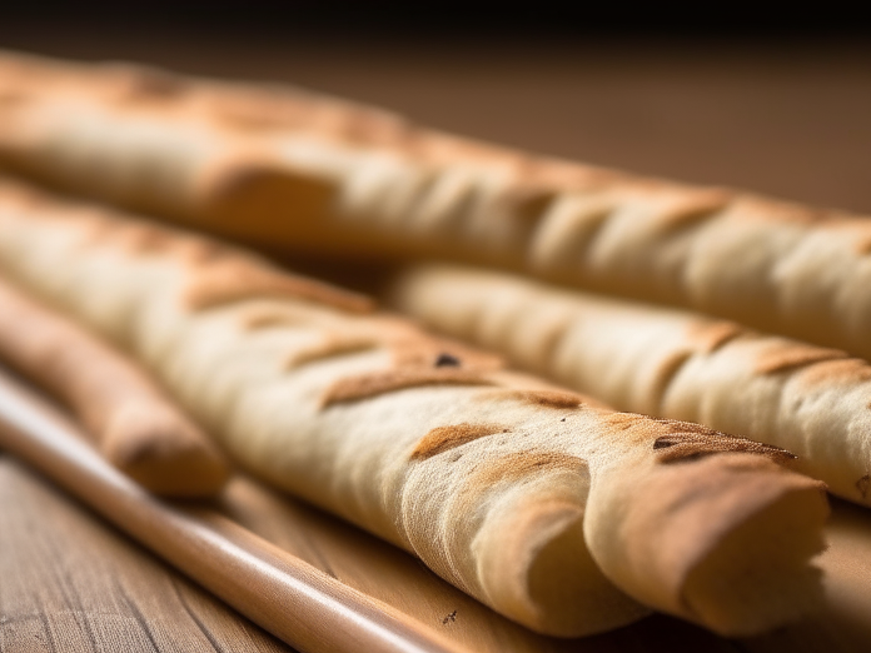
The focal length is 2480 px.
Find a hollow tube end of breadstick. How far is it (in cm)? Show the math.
Location: (762, 563)
Opposite edges: (711, 629), (822, 488)
Size in the image = sqrt((822 - 711)^2 + (629 - 488)^2) = 179 px
Real size: about 2.3 cm
Depth = focal length * real size / size in the image = 2480 * 2.3 / 179 = 31.9 cm
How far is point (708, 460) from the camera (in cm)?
32.2
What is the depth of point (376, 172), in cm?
47.5
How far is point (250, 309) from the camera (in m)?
0.43
